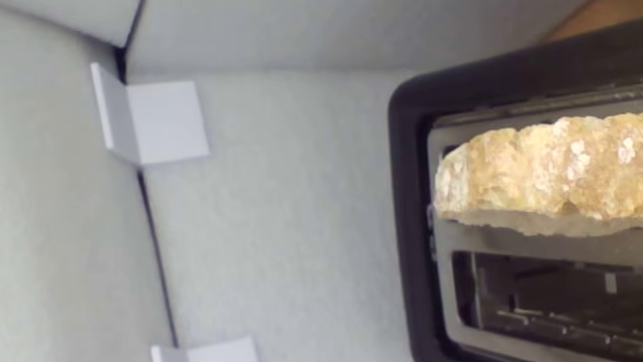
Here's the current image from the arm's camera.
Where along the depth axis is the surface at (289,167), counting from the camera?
Looks like 0.660 m.

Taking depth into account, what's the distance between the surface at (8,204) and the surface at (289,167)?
~0.285 m

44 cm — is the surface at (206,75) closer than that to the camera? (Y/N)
N

